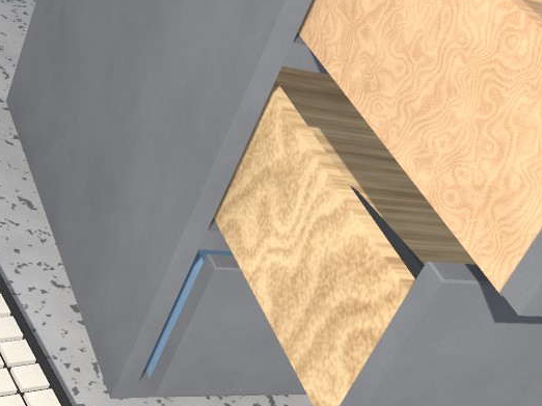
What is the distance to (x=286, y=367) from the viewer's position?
2.014 ft

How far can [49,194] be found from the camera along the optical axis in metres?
0.703

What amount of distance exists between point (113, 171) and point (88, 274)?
68 millimetres

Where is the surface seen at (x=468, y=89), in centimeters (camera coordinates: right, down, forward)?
(7.4, -4.2, 38.6)

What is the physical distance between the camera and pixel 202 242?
0.538m

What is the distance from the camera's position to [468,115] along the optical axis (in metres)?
0.385

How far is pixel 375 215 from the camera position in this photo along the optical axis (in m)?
0.594

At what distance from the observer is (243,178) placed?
523 mm

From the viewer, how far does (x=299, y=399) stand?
0.654 meters

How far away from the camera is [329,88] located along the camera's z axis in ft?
2.392

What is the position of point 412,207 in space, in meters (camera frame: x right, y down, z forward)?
(0.088, 0.003, 0.640)

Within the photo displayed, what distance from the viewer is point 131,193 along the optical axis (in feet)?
1.926

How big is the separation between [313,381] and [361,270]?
59mm

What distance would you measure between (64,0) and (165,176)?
0.218 m

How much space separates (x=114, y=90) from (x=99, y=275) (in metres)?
0.112

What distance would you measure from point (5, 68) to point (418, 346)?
1.786 ft

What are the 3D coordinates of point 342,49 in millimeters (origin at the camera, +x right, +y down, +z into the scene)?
(32, -68, 458)
